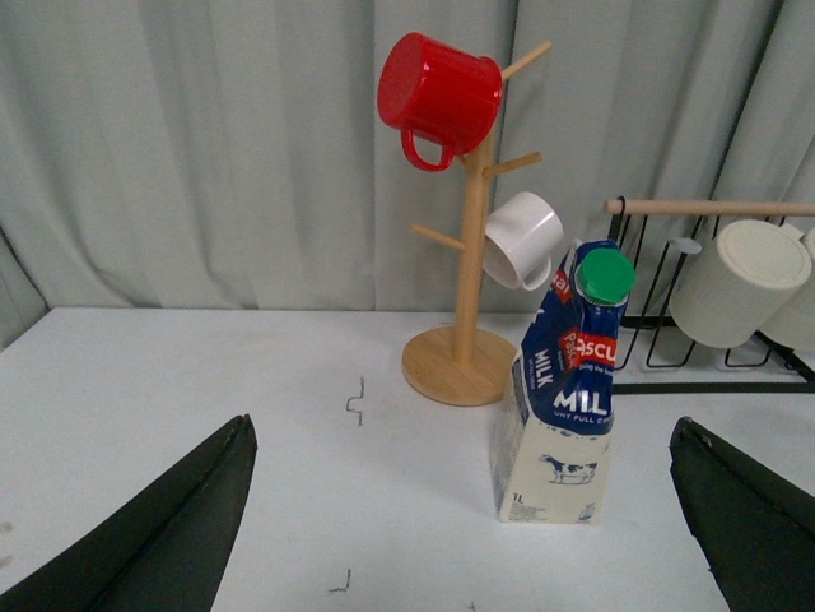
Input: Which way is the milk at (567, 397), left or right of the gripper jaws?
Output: right
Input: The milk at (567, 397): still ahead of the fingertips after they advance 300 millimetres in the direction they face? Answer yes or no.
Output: no
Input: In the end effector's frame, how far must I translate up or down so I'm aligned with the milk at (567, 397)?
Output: 119 millimetres down
